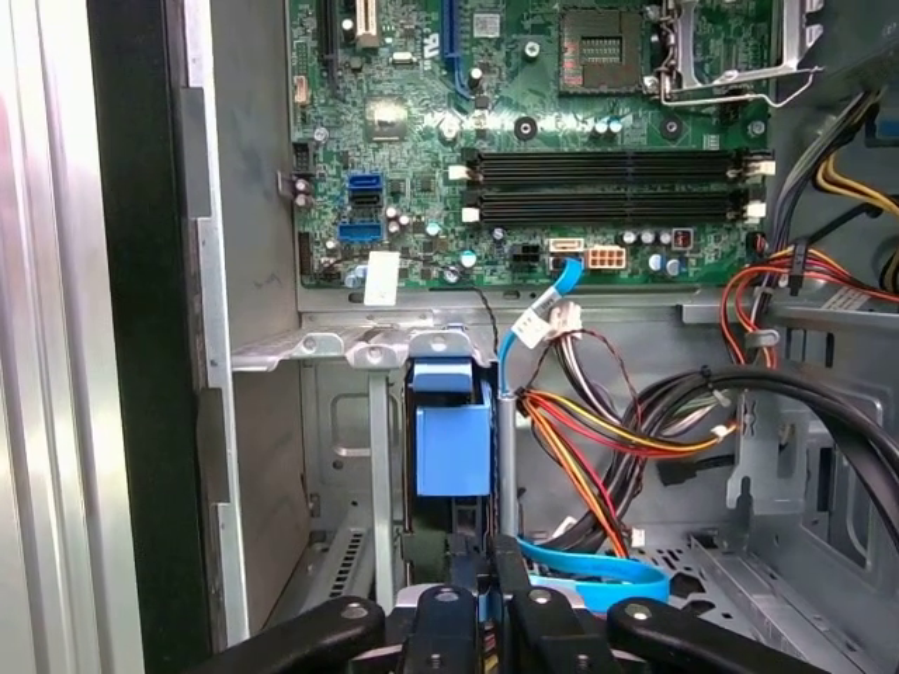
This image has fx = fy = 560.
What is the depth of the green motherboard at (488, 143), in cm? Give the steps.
True size ≈ 24.1 cm
Edges: (294, 143), (766, 143)
Size in the image = 766 − 294 = 472 px
Distance from the camera = focal length × true size ÷ size in the image = 560 × 24.1 ÷ 472 = 28.6 cm
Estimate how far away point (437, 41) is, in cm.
28.0
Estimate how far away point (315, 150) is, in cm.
28.3
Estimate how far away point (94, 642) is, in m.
0.337
